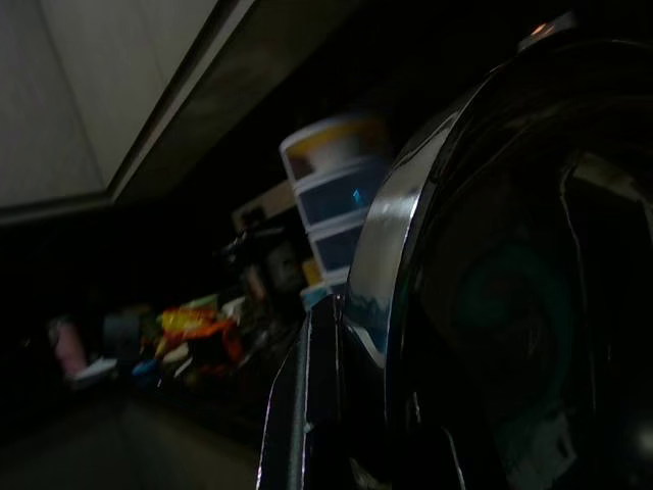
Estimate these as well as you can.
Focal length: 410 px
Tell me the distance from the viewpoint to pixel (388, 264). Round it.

0.07 metres.

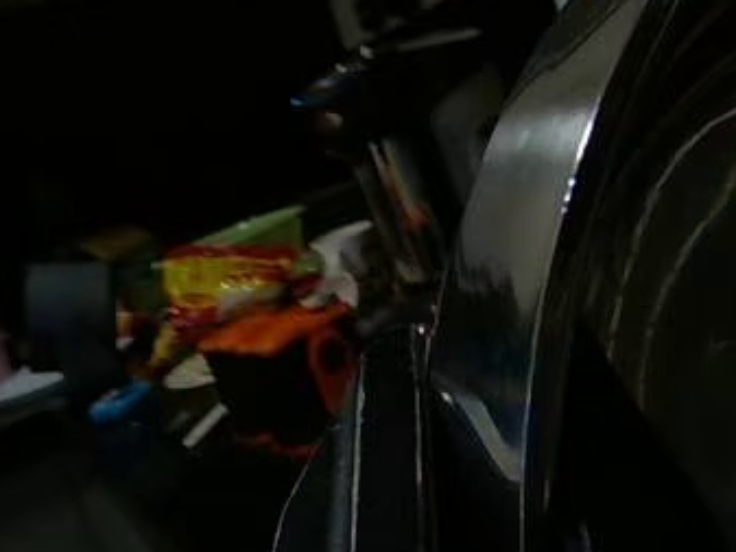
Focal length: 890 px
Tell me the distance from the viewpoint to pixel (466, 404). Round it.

0.07 metres.

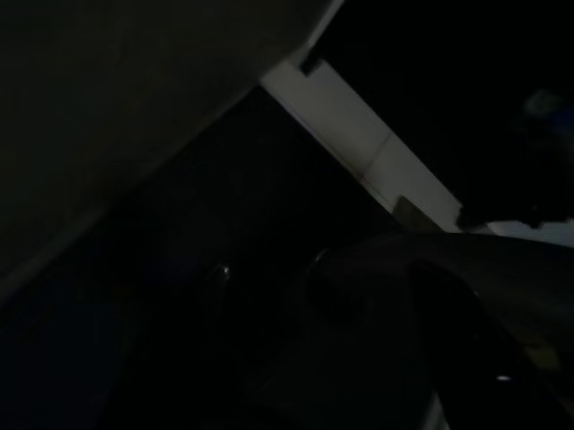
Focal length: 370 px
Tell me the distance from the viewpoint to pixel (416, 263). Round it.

0.12 metres.

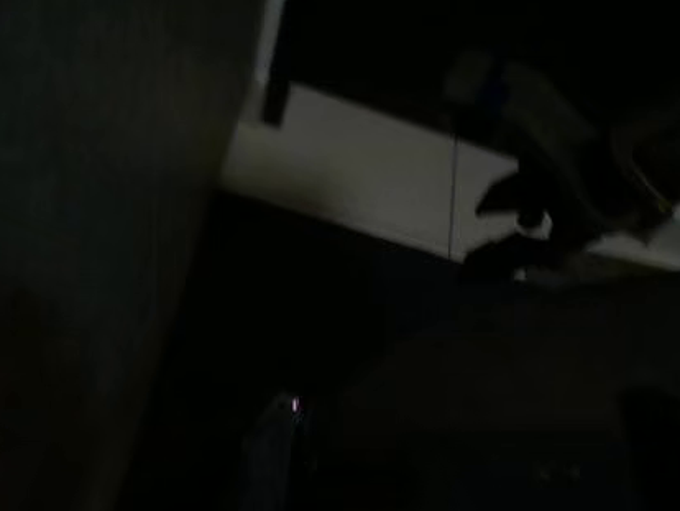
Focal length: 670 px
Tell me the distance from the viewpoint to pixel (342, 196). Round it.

1.01 metres.

